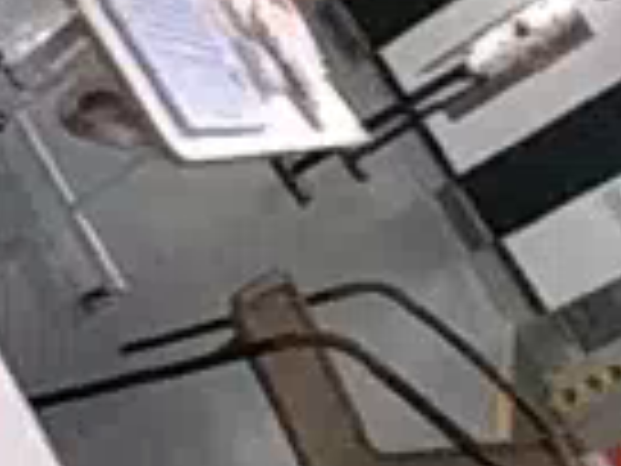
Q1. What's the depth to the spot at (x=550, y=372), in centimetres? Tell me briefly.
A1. The spot at (x=550, y=372) is at a depth of 879.7 cm.

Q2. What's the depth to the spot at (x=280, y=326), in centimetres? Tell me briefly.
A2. The spot at (x=280, y=326) is at a depth of 183.3 cm.

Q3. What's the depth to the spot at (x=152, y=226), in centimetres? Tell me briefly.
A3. The spot at (x=152, y=226) is at a depth of 288.7 cm.

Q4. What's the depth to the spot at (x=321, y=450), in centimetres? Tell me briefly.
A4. The spot at (x=321, y=450) is at a depth of 176.0 cm.

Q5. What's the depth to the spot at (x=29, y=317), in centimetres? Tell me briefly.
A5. The spot at (x=29, y=317) is at a depth of 197.8 cm.

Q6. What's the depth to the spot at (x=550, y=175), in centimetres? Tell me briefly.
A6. The spot at (x=550, y=175) is at a depth of 946.3 cm.

